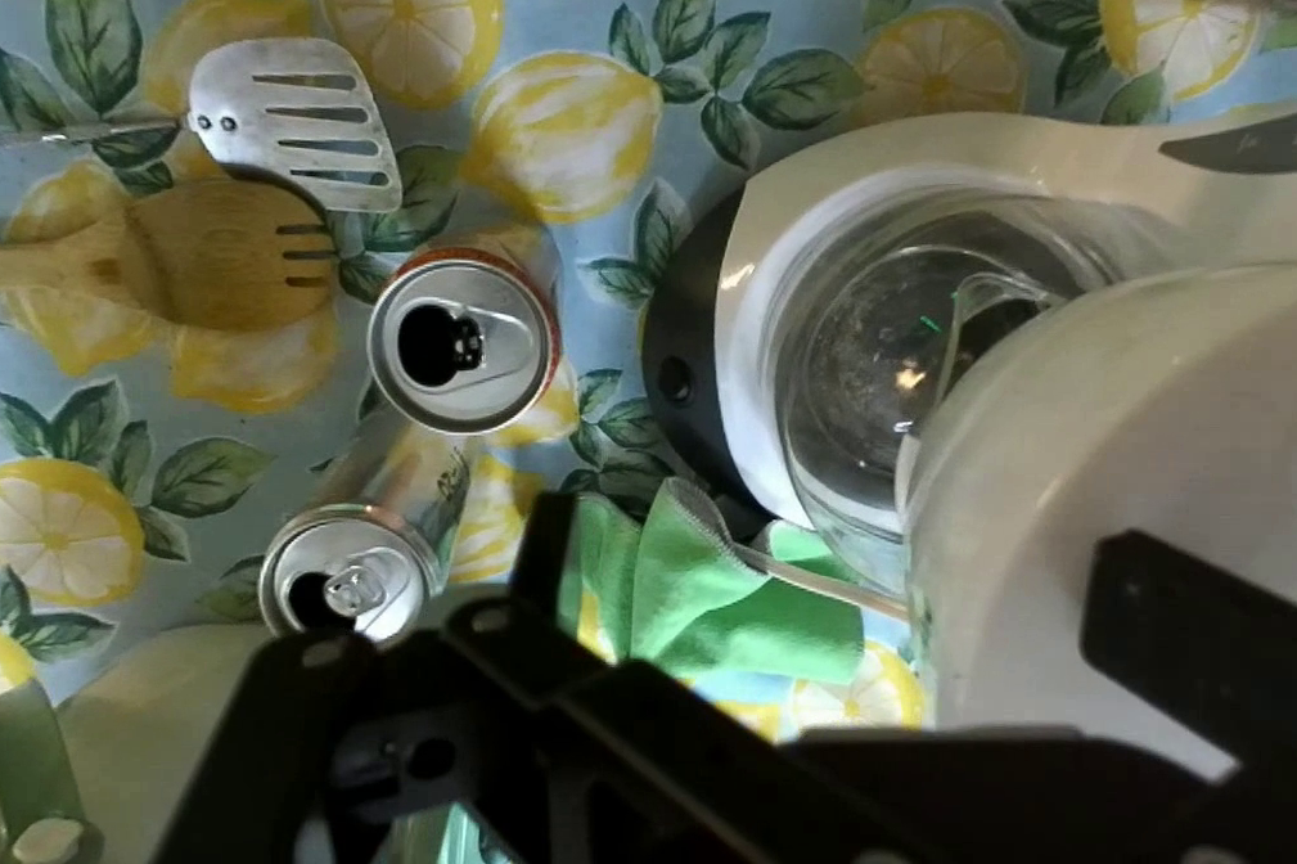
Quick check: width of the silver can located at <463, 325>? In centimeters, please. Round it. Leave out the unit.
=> 6
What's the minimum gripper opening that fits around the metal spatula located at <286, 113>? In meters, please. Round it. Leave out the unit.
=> 0.06
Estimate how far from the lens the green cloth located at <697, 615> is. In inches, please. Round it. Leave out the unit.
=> 17
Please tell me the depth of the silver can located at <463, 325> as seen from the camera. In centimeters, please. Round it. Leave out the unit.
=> 28
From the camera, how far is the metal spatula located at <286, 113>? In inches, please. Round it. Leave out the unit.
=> 15
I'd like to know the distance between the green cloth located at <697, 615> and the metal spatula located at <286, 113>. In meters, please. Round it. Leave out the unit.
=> 0.28
